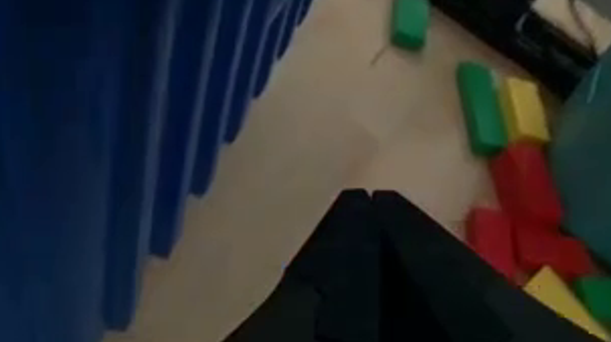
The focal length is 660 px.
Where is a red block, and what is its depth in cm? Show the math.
Pixel: (518, 168)
Opposite edges: (511, 147), (538, 225)
Size in pixels = sqrt((538 - 511)^2 + (225 - 147)^2) = 83 px
True size ≈ 6.4 cm
Depth = focal length * true size / size in pixels = 660 * 6.4 / 83 = 50.9 cm
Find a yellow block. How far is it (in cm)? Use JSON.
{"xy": [518, 92], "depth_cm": 55.7}
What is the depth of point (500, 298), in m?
0.068
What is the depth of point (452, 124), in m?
0.542
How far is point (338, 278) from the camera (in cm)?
7.2
